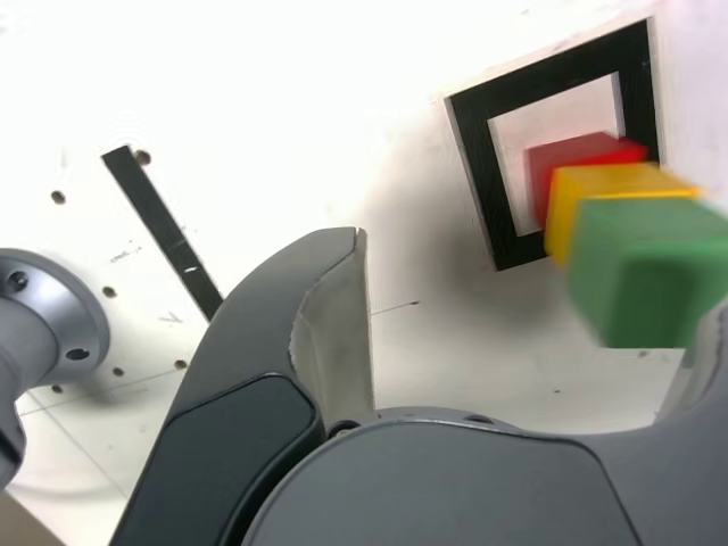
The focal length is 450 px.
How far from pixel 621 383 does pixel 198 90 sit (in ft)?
1.06

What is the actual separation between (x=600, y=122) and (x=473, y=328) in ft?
0.46

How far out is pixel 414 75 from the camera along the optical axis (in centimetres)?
22.2

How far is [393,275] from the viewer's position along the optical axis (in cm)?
27.5

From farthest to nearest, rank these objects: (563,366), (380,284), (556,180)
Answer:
(563,366) > (380,284) > (556,180)

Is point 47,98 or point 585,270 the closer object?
point 585,270

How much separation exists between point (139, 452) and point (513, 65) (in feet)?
1.29

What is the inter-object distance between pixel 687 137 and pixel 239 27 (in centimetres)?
23.4

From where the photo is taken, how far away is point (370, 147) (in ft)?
0.79

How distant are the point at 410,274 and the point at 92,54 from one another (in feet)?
0.69

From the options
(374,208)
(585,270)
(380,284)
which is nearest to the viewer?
(585,270)

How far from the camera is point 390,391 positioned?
31.9 cm

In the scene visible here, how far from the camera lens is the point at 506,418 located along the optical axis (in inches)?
12.74

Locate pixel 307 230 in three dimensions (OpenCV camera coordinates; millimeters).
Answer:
(-31, -26, 265)

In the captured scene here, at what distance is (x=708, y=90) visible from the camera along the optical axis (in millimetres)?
216

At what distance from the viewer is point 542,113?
226 mm

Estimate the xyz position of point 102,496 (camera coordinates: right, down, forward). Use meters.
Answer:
(-0.235, 0.203, 0.400)

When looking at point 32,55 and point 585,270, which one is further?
point 32,55

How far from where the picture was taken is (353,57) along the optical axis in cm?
22.0

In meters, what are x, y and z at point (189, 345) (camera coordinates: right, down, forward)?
(-0.120, 0.050, 0.311)

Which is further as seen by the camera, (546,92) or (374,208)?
(374,208)

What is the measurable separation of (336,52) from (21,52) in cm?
16.5

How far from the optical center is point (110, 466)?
1.245ft
